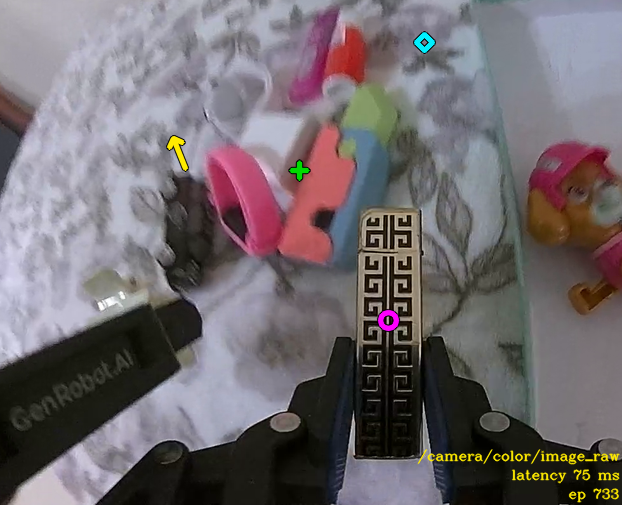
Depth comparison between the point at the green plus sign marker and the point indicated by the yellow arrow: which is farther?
The point indicated by the yellow arrow.

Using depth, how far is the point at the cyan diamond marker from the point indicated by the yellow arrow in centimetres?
Around 21.3 cm.

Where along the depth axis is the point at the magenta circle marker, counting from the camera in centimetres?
Around 11.7 cm.

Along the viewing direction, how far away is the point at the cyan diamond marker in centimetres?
Around 21.3 cm.

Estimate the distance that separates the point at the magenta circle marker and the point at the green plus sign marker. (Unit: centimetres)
Around 11.4 cm.

